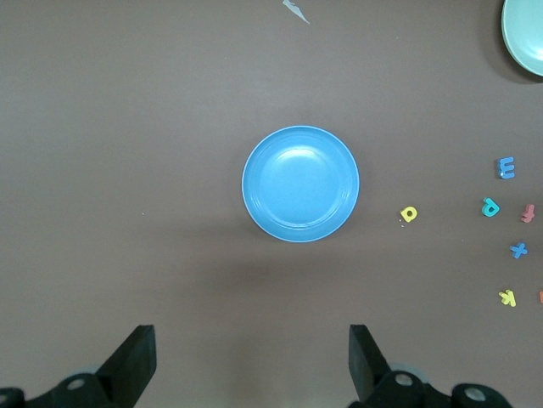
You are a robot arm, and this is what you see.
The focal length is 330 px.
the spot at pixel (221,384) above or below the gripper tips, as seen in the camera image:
below
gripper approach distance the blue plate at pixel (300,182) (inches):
16.3
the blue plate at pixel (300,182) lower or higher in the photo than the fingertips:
higher
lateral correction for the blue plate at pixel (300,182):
right
